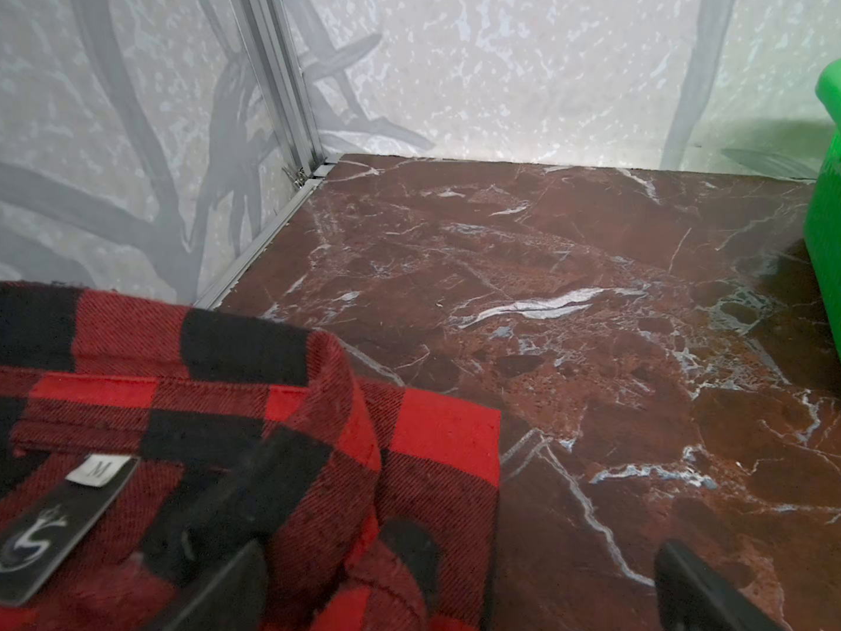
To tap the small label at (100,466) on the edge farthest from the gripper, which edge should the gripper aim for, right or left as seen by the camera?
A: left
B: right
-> A
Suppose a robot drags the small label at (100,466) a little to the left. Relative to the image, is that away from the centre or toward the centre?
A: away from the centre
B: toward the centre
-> A
